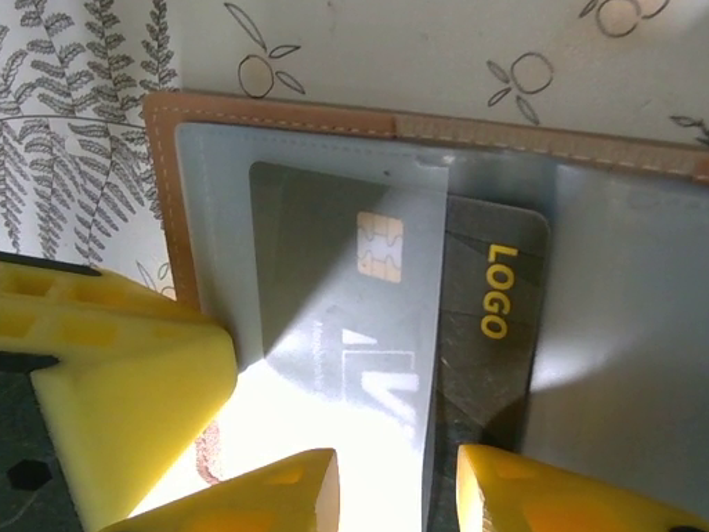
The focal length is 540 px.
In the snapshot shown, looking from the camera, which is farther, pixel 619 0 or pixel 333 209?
pixel 333 209

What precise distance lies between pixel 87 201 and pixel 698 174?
0.467ft

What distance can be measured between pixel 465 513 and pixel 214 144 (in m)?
0.077

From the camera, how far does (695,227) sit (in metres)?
0.064

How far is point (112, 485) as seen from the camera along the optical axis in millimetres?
96

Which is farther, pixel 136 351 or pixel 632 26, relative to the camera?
pixel 136 351

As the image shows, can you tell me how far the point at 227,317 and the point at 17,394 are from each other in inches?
1.63

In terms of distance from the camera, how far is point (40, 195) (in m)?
0.161

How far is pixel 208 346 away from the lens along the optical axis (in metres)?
0.112

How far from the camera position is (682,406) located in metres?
0.070

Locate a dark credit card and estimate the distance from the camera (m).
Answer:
(499, 310), 0.079 m

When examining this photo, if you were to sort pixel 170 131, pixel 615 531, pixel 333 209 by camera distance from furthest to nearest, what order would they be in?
pixel 170 131, pixel 333 209, pixel 615 531

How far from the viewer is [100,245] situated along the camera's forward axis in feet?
0.502

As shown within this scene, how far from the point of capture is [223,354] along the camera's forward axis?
0.115 m

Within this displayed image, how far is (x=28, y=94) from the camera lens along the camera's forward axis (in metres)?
0.147

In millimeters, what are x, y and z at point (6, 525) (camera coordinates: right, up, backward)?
(-57, -42, -91)

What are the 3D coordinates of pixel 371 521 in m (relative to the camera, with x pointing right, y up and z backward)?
(0.004, -0.054, -0.114)

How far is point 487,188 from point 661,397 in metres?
0.038
